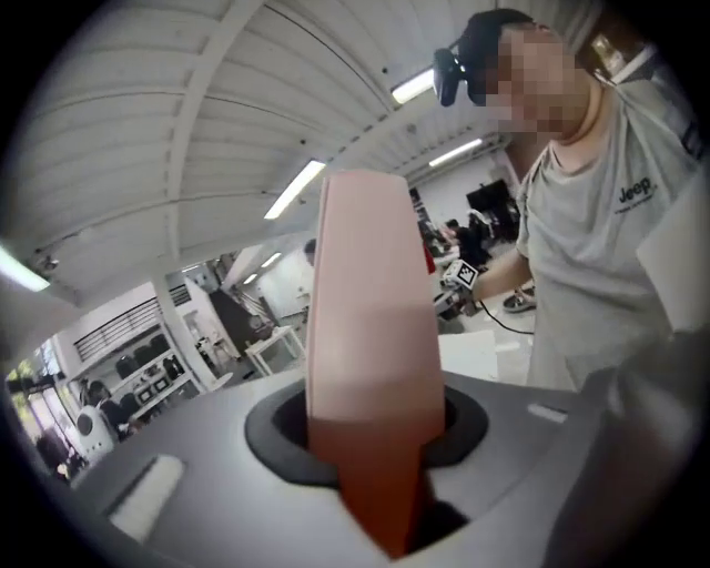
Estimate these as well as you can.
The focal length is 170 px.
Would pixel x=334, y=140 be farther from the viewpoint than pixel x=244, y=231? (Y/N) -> N
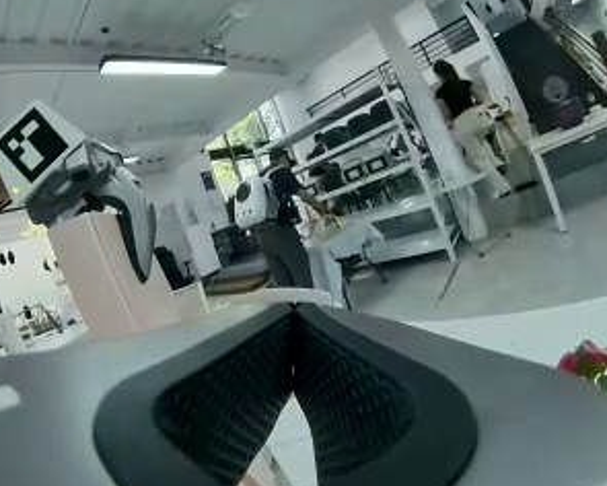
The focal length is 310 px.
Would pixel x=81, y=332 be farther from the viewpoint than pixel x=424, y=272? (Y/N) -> N
